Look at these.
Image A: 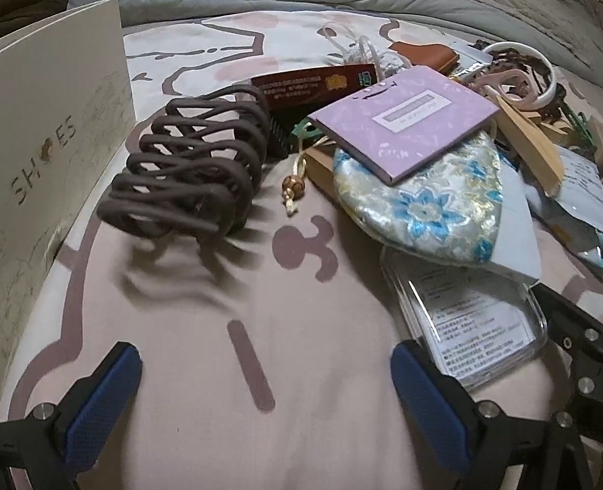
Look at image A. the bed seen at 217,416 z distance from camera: 91 mm
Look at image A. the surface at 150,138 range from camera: 125 mm
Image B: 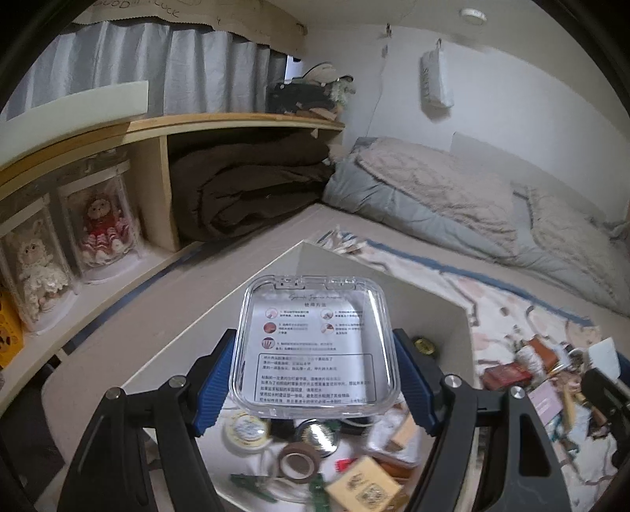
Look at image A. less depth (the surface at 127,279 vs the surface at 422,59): the surface at 127,279
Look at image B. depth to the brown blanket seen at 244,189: 462 mm
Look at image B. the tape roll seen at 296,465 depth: 170 mm
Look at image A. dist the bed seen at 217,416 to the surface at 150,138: 121 mm
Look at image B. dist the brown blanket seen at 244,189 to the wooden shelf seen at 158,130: 219 mm
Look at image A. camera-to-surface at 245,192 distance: 114 mm
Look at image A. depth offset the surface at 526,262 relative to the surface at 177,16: -408 mm
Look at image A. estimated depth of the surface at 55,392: 84 mm
